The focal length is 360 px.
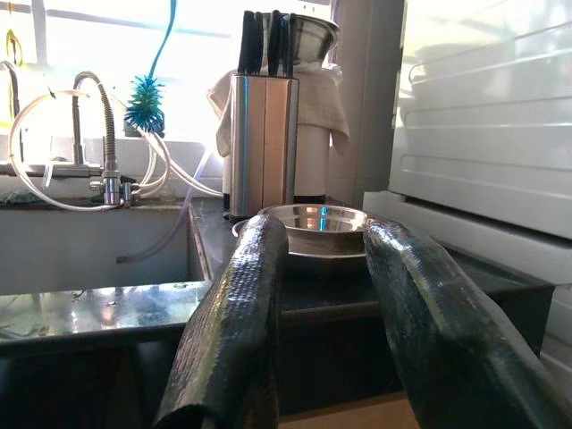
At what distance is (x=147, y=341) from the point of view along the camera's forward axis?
0.270 m

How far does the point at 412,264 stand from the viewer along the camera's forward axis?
0.071 meters

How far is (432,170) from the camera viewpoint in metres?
0.626

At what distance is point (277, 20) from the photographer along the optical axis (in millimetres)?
575

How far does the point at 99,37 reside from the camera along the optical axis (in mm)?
708

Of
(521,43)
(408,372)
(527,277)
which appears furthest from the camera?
(521,43)

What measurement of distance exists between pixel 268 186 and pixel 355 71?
454 mm

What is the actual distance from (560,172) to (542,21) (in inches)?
7.53

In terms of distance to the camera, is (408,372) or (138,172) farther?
(138,172)

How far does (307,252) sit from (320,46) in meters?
0.471

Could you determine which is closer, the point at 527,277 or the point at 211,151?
the point at 527,277

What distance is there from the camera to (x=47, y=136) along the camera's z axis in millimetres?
677

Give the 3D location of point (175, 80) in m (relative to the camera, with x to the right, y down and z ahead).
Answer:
(-0.234, -0.276, 0.763)

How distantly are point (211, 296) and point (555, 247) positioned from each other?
487mm

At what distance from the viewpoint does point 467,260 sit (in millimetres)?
450

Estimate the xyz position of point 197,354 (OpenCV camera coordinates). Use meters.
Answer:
(-0.014, 0.023, 0.056)

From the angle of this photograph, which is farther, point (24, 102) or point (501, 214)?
point (24, 102)

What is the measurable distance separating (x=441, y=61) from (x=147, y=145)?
1.909 ft

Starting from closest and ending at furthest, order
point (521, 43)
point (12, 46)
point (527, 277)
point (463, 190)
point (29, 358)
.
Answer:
point (29, 358) → point (527, 277) → point (521, 43) → point (463, 190) → point (12, 46)

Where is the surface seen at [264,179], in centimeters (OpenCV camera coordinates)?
(-3.4, -4.9, 57.6)

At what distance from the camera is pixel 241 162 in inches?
22.52

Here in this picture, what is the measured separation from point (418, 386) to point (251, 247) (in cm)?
4.3

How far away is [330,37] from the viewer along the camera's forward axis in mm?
680
